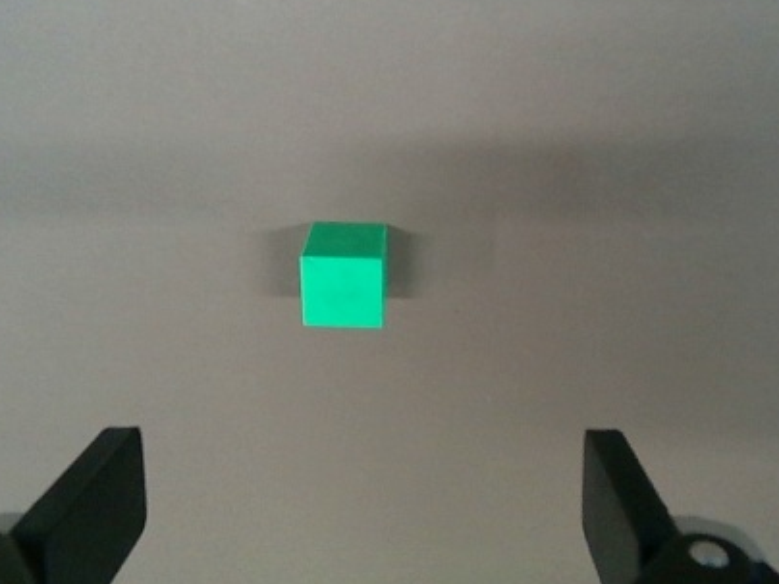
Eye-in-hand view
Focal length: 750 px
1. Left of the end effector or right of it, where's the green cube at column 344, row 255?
Left.
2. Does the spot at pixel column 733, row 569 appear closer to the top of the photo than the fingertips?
No.
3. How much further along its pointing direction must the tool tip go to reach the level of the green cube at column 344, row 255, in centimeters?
14.8 cm.
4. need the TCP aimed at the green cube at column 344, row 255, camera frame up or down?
Up.
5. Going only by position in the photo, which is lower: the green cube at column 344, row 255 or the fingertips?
The fingertips.
